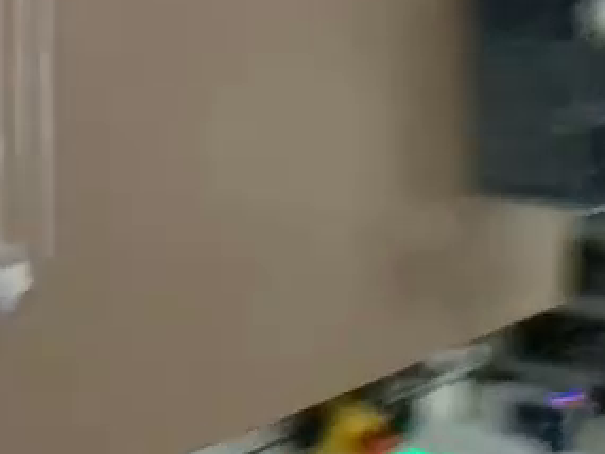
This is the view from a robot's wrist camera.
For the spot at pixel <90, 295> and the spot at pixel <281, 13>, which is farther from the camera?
The spot at pixel <281, 13>.
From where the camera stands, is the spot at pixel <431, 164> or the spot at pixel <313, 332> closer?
The spot at pixel <313, 332>.
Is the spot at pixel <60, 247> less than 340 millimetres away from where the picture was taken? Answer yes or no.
No.
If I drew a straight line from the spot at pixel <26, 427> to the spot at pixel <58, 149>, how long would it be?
171 millimetres.
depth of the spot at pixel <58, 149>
446 millimetres.
